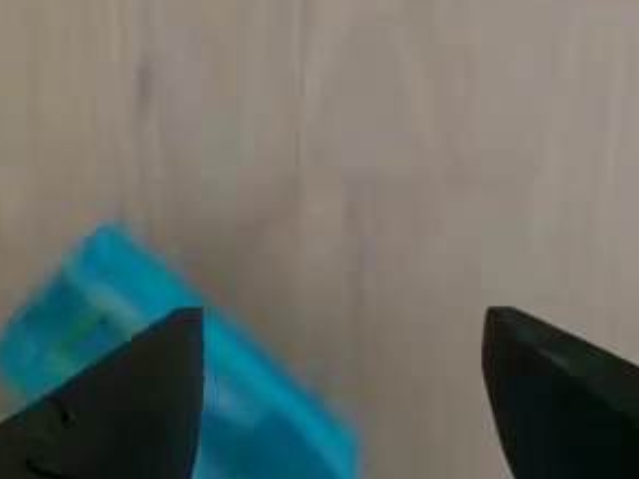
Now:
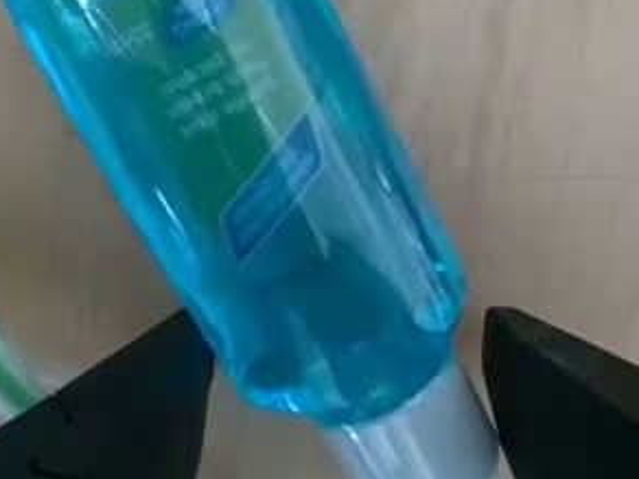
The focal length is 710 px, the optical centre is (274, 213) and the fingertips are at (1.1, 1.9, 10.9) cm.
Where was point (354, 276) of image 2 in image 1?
[281, 455]
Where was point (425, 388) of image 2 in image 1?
out of view
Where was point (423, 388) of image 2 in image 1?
out of view
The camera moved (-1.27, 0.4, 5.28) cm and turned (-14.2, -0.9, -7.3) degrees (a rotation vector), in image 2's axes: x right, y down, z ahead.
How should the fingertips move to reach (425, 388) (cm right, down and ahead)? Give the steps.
Match in image 1: out of view, so can't triangulate
Estimated depth ≈ 9.1 cm
Right of the camera = (x - centre x) · depth / focal length = (425 - 274) · 9.1 / 710 = 1.9 cm
Down from the camera = (y - centre y) · depth / focal length = (388 - 213) · 9.1 / 710 = 2.2 cm
Offset = (right, down, depth) - fingertips = (1.9, 2.2, 9.1) - (1.1, 1.9, 10.9) = (0.8, 0.3, -1.8) cm
Would the fingertips close on that exact spot? yes
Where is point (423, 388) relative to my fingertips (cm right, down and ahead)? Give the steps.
Match in image 1: out of view, so can't triangulate
Estimated depth ≈ 9.0 cm
Right of the camera = (x - centre x) · depth / focal length = (423 - 274) · 9.0 / 710 = 1.9 cm
Down from the camera = (y - centre y) · depth / focal length = (388 - 213) · 9.0 / 710 = 2.2 cm
Offset = (right, down, depth) - fingertips = (1.9, 2.2, 9.0) - (1.1, 1.9, 10.9) = (0.8, 0.3, -1.9) cm
Would the fingertips close on that exact spot? yes
